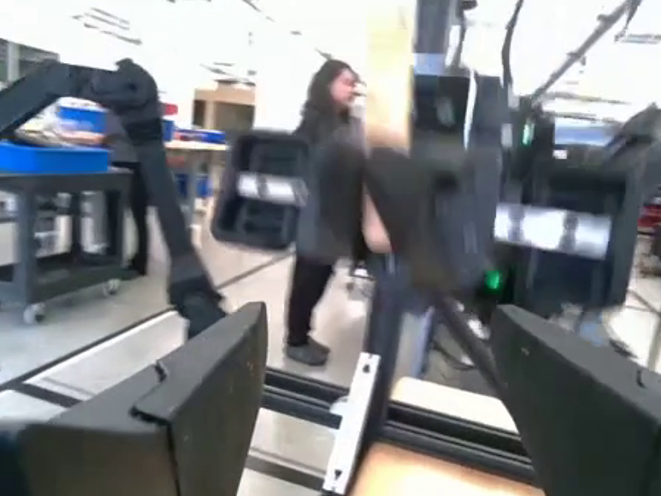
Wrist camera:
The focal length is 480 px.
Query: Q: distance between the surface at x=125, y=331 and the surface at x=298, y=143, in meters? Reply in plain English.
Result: Straight-line distance, the surface at x=125, y=331 to the surface at x=298, y=143: 2.727 meters.
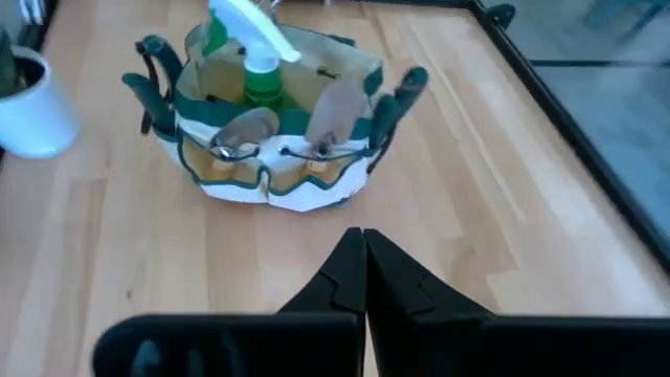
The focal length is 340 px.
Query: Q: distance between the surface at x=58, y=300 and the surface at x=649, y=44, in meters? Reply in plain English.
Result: Straight-line distance, the surface at x=58, y=300 to the surface at x=649, y=44: 3.958 meters.
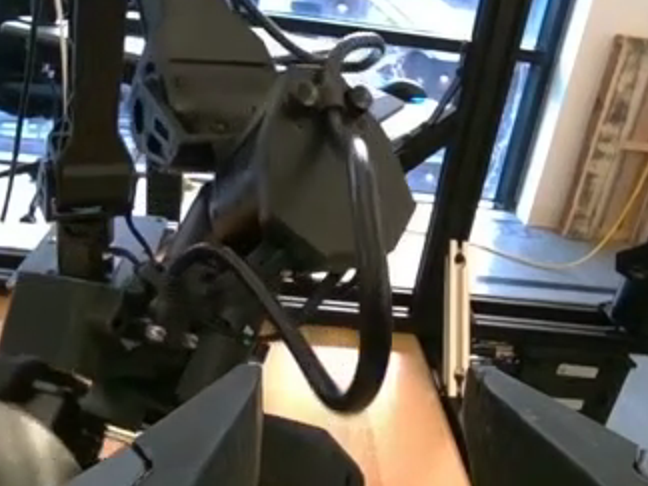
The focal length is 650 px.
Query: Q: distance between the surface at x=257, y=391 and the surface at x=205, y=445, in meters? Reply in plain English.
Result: Straight-line distance, the surface at x=257, y=391 to the surface at x=205, y=445: 0.024 meters.
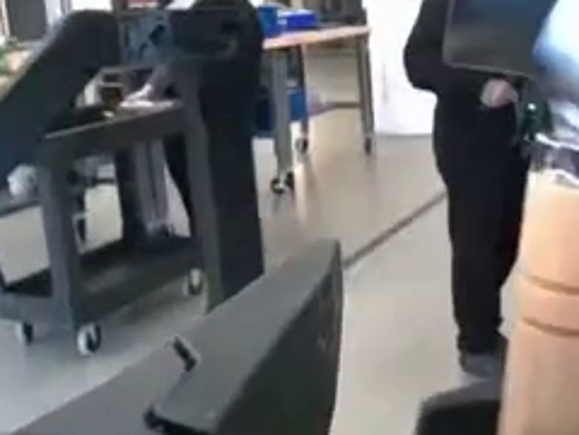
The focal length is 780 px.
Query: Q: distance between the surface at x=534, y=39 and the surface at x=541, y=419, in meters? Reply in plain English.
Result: Straight-line distance, the surface at x=534, y=39 to the surface at x=541, y=419: 0.061 meters.
